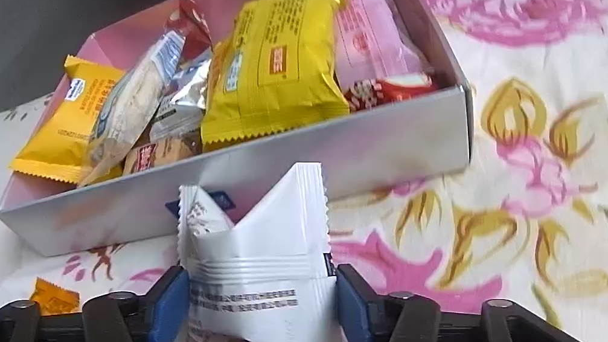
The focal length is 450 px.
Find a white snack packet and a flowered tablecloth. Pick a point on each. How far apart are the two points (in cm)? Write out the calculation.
White snack packet: at (261, 257), depth ≈ 12.5 cm
Flowered tablecloth: at (593, 173), depth ≈ 15.9 cm
Offset in the image plane ≈ 14.8 cm
Depth offset = 15.9 - 12.5 = 3.4 cm
Total distance = √(offset in the image plane² + depth offset²) = √(14.8² + 3.4²) = 15.2 cm
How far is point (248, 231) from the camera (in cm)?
12.7
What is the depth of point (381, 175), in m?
0.19
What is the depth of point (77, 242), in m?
0.24
